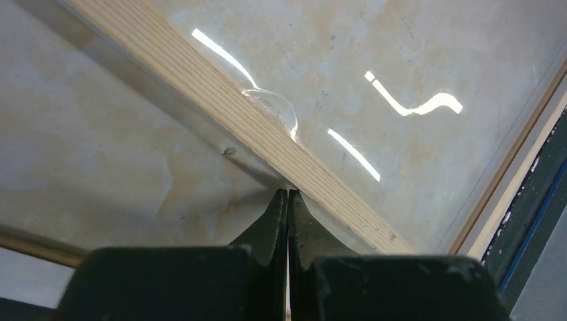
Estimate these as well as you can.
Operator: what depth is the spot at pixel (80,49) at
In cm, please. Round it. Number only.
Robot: 10
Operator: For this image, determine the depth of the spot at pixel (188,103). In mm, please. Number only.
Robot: 118
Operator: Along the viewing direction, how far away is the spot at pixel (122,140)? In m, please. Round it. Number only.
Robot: 0.11
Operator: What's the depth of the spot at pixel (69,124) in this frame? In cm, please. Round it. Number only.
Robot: 10
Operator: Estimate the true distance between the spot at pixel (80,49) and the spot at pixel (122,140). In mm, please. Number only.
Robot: 34
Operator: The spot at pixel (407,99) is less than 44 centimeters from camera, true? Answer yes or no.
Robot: yes
